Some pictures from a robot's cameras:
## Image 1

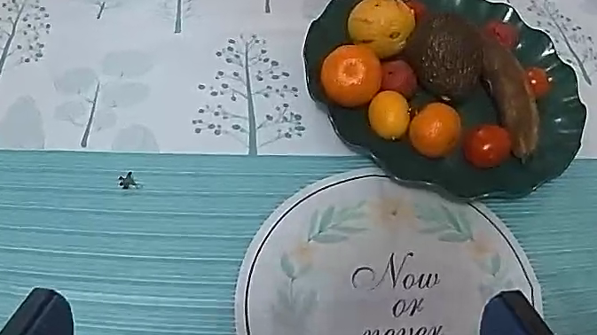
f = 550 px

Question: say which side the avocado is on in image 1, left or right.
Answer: Right

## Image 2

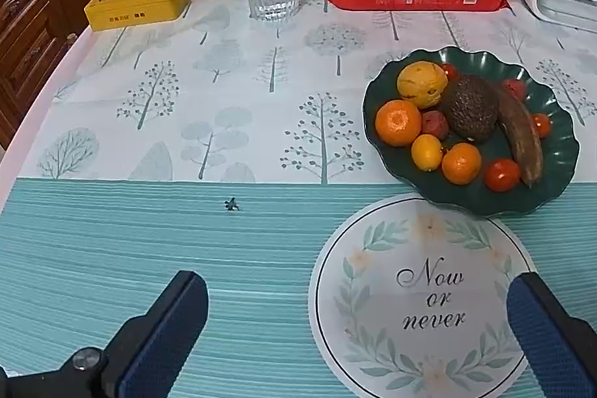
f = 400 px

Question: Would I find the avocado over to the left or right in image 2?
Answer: Right

